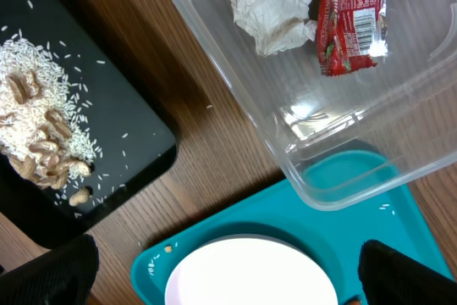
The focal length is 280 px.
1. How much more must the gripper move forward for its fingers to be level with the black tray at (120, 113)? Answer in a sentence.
Only counting the approach direction, the black tray at (120, 113) is forward of the fingertip plane by 177 mm.
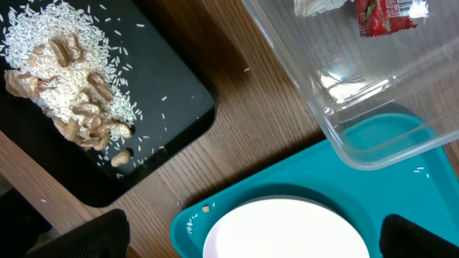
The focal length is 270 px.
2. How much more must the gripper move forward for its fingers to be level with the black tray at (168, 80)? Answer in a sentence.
Only counting the approach direction, the black tray at (168, 80) is forward of the fingertip plane by 179 mm.
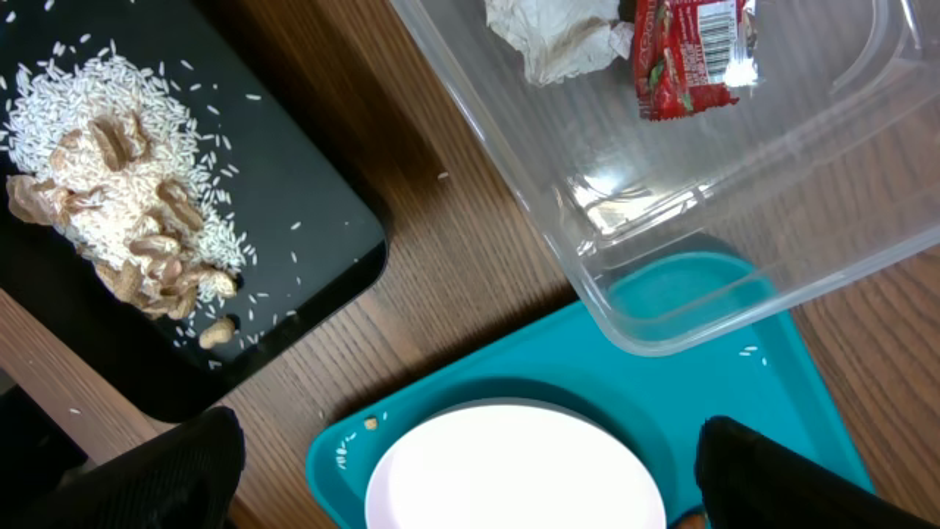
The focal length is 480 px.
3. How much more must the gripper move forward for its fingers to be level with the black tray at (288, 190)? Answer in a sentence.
Only counting the approach direction, the black tray at (288, 190) is forward of the fingertip plane by 178 mm.
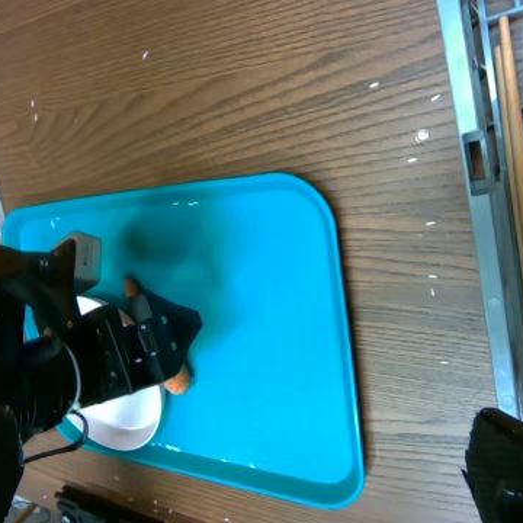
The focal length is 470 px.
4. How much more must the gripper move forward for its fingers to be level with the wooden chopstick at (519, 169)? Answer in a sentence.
Only counting the approach direction, the wooden chopstick at (519, 169) is forward of the fingertip plane by 195 mm.
